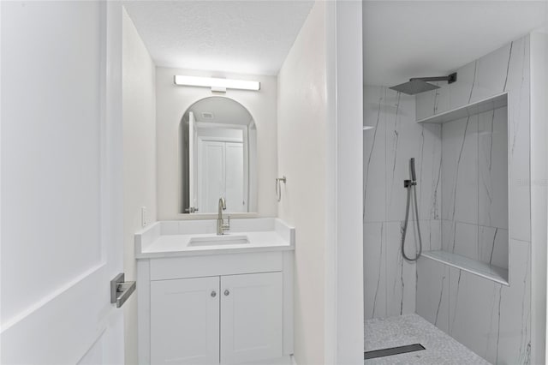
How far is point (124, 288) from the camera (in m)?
0.755
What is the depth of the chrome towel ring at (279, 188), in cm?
240.8
